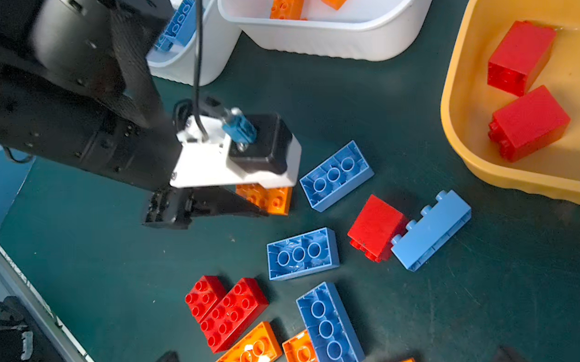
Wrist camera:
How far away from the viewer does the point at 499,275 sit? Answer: About 21.8 cm
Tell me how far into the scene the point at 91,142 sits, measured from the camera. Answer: About 21.8 cm
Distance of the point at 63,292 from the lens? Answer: About 47.6 cm
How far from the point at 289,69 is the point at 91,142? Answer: About 24.3 cm
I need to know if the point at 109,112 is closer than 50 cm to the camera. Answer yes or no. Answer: Yes
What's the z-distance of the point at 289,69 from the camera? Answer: About 39.6 cm
